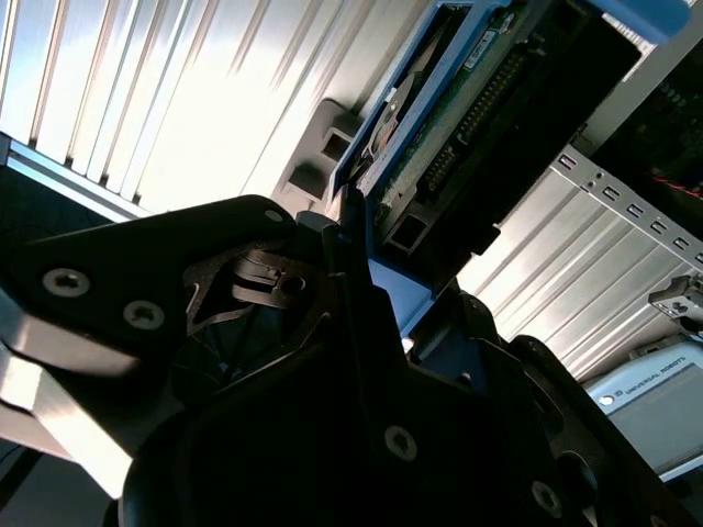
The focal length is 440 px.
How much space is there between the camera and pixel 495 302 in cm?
53.7

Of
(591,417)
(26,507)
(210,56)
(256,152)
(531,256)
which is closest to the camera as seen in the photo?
(591,417)

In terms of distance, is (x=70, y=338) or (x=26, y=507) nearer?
(x=70, y=338)

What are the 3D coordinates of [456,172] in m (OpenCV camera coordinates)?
(0.029, -0.024, 0.119)

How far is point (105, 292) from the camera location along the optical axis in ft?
0.229

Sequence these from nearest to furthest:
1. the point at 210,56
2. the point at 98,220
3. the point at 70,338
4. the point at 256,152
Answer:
the point at 70,338 → the point at 210,56 → the point at 256,152 → the point at 98,220

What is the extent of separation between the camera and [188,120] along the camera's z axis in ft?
1.459

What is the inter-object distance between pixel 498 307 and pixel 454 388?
481 millimetres

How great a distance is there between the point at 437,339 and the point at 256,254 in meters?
0.058

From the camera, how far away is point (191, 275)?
0.284ft

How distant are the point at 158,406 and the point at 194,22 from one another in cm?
42.4

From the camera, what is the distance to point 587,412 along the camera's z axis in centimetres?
10.9

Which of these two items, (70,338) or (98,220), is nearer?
(70,338)

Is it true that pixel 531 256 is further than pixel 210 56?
Yes

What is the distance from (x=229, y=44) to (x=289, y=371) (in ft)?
1.341

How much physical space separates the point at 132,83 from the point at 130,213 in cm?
14.8

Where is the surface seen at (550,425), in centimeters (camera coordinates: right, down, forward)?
(4.9, 4.0, 10.6)

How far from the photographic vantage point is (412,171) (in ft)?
0.432

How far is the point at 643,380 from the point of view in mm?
538

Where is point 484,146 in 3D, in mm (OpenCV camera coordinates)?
(36, -30, 114)

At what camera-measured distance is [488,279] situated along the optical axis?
52.2cm

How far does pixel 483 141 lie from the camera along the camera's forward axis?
11.4cm
